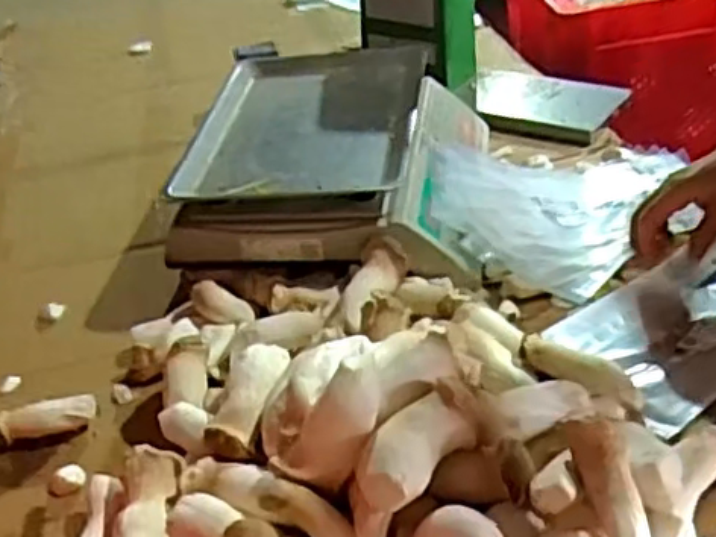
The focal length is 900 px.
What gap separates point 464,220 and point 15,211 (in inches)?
22.10

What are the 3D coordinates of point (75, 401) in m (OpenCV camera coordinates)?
(-0.245, 0.115, 0.777)

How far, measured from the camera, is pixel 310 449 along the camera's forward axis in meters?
0.58

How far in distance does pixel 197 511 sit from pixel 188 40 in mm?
1094

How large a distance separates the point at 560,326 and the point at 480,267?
0.11 metres

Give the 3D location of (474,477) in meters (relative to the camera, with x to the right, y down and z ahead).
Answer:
(0.078, 0.140, 0.599)

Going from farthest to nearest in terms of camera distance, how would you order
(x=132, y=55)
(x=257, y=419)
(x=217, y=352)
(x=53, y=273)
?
(x=132, y=55), (x=53, y=273), (x=217, y=352), (x=257, y=419)

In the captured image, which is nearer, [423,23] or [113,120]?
[423,23]

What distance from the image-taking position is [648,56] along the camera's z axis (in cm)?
132.1

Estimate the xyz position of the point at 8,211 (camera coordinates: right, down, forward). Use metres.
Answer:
(-0.425, -0.069, 1.090)

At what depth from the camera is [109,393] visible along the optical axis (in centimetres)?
82.8

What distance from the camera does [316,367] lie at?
62.4 centimetres

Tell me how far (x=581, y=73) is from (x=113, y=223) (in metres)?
0.72

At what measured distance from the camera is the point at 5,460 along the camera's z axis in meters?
0.77

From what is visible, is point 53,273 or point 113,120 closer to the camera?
point 53,273

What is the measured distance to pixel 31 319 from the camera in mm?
912

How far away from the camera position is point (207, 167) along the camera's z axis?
2.955ft

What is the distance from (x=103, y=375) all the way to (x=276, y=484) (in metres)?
0.34

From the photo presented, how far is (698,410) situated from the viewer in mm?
699

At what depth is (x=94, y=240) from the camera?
1.01 meters

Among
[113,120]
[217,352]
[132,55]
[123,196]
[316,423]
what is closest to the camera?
[316,423]

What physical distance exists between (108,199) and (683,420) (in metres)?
0.71

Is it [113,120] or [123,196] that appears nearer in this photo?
[123,196]
